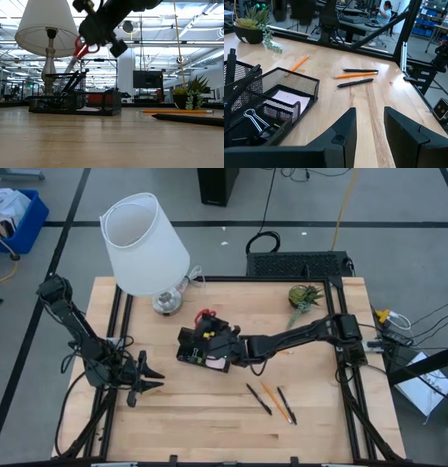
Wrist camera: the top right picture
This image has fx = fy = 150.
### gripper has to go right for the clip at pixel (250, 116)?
no

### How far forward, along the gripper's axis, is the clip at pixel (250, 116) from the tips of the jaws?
8.3 centimetres

